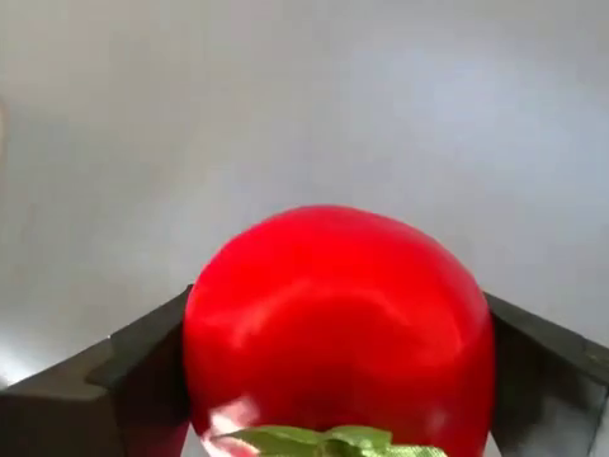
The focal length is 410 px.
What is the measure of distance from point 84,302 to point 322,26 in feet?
0.694

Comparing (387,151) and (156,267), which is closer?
(387,151)

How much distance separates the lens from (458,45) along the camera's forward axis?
8.26 inches

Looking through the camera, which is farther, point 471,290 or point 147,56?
point 147,56

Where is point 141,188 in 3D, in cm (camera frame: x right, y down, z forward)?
(-9.4, -2.3, 23.6)

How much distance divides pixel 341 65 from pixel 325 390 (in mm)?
187

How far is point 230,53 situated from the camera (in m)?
0.223

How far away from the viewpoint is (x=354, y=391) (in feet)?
0.222

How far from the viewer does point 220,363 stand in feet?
0.238

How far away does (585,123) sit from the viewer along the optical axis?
0.207m

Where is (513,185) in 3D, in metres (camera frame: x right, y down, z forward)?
(0.108, -0.022, 0.214)

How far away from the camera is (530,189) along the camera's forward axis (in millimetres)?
213

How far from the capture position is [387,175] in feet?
0.721

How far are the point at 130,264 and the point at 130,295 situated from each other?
19 mm

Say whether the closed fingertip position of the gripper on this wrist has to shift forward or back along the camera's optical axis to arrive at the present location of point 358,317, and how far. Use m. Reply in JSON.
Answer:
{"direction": "back", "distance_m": 0.041}

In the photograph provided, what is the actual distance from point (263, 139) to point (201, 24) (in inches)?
2.79

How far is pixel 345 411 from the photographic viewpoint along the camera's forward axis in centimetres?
6.8

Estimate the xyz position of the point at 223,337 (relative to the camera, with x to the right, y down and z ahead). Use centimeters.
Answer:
(-1.4, 1.9, 7.2)

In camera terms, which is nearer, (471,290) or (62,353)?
(471,290)

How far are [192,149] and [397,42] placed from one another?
0.405 feet

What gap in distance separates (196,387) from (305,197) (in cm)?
15.7

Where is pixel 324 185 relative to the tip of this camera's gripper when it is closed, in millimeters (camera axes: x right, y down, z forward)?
(3, -43, 114)

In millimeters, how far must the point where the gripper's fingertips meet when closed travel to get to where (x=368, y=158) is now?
127

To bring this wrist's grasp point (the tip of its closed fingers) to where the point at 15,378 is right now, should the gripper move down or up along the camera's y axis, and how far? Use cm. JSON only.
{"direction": "down", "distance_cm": 7.7}

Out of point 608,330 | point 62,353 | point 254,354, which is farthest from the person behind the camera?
point 62,353

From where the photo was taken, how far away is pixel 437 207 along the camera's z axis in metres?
0.219

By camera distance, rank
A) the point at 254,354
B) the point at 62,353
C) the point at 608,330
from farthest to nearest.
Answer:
the point at 62,353
the point at 608,330
the point at 254,354
